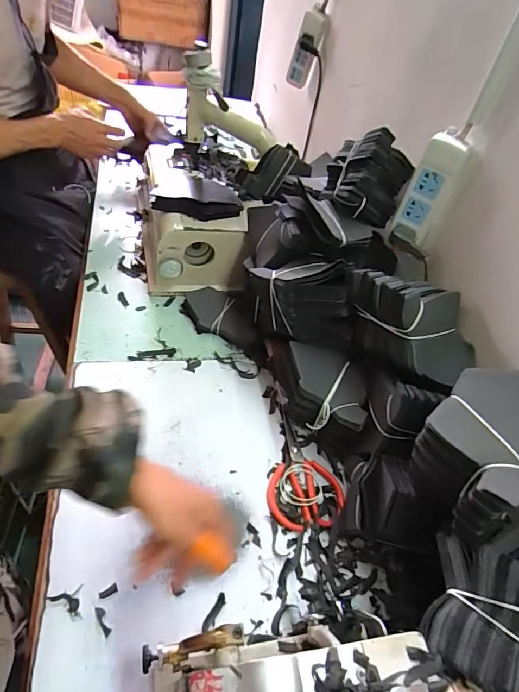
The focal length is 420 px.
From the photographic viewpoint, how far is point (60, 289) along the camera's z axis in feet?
2.755

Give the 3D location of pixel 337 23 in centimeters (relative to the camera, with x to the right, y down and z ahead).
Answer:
(19.1, -79.2, 102.2)

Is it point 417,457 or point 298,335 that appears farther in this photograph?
point 298,335

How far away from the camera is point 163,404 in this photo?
0.655 meters

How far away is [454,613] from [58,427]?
0.388 m

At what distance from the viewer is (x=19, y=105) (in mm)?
794

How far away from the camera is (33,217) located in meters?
0.858

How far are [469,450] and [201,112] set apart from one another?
0.763 meters

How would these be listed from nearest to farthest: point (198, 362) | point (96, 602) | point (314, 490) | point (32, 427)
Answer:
point (32, 427), point (96, 602), point (314, 490), point (198, 362)

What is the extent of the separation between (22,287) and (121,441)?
68.9 cm

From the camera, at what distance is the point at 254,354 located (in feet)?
2.484

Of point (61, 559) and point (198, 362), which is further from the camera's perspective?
point (198, 362)

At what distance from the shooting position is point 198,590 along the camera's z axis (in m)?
0.495

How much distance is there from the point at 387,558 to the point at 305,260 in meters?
0.448

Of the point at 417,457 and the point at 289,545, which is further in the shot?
the point at 289,545

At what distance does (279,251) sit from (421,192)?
0.227m

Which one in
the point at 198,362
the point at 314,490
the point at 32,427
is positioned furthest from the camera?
the point at 198,362

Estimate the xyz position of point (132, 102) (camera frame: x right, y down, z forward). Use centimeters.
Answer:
(-30.7, -58.7, 100.3)

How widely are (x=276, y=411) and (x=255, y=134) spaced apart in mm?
543

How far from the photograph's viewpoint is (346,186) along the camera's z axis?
643 mm

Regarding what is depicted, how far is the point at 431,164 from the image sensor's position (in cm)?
57.3

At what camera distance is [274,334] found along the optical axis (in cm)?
70.5

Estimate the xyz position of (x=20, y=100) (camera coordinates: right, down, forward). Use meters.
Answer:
(-0.455, -0.466, 0.792)
